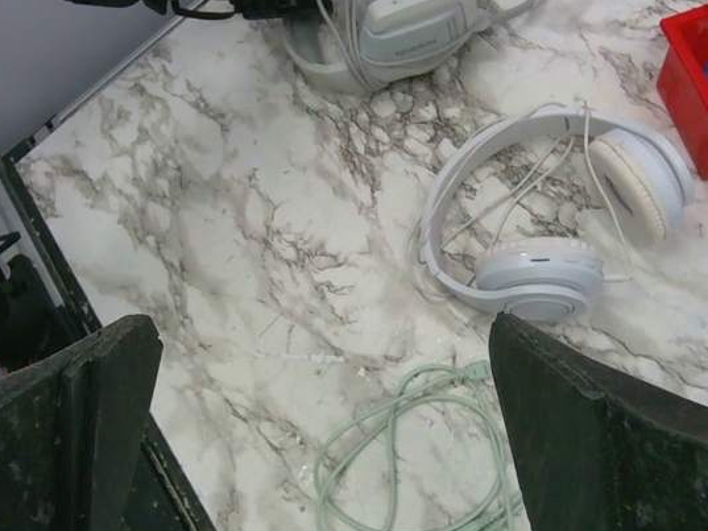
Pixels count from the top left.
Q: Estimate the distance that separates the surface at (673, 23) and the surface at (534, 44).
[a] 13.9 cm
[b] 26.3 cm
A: [a]
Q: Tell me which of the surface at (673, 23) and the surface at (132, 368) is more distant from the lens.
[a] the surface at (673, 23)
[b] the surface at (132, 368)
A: [a]
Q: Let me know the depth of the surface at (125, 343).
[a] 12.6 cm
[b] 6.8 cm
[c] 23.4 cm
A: [a]
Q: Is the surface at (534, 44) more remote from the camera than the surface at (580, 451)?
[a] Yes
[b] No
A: [a]
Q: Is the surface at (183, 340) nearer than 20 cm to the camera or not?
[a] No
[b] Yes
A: [a]
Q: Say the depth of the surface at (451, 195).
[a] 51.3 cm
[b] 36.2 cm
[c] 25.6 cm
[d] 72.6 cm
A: [a]
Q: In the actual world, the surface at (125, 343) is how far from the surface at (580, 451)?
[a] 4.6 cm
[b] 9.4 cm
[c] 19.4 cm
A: [b]
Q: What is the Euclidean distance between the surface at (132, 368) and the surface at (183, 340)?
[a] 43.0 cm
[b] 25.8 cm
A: [a]
